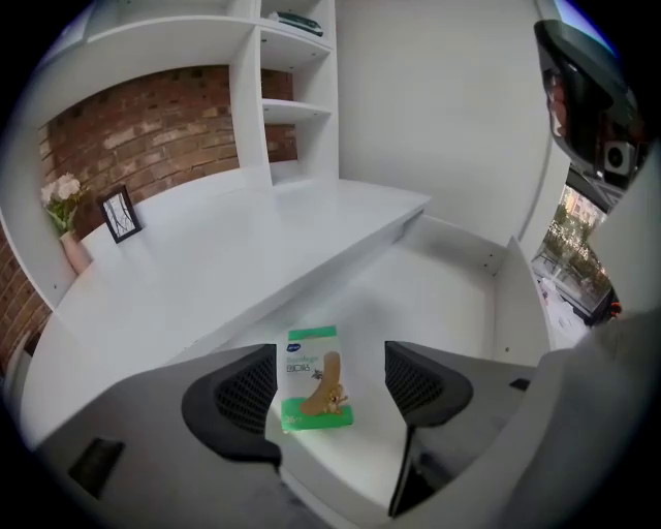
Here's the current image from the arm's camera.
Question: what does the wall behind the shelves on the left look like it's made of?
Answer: it looks like it's made of reddish-brown bricks.

Question: How much farther off is the open drawer seen at [453, 278] than the packet seen at [315, 380] in millimetres?
Answer: 148 mm

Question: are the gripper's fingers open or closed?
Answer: open

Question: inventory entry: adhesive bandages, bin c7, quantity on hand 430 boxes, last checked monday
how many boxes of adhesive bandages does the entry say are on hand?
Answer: 430 boxes

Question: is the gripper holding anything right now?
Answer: no, nothing held

